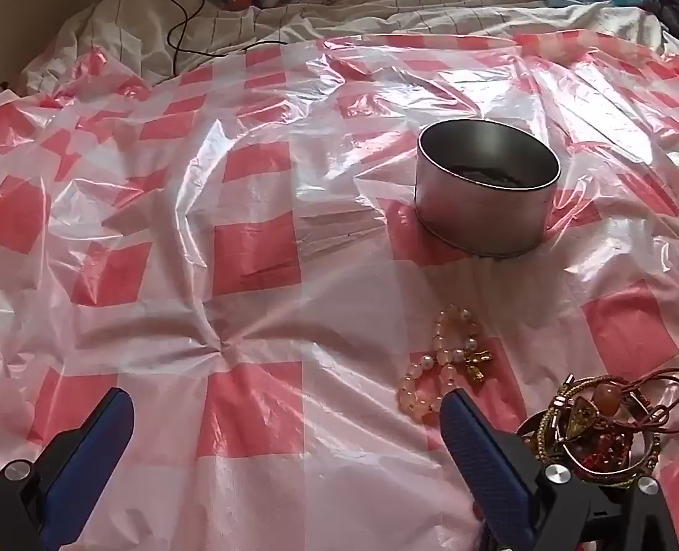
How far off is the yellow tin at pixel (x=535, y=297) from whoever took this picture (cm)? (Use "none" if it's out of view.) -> none
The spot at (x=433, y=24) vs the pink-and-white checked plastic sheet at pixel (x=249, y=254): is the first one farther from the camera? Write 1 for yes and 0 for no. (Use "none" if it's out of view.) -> 1
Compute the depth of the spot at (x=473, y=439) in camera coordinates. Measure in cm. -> 9.1
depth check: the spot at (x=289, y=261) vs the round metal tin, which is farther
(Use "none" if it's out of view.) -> spot at (x=289, y=261)
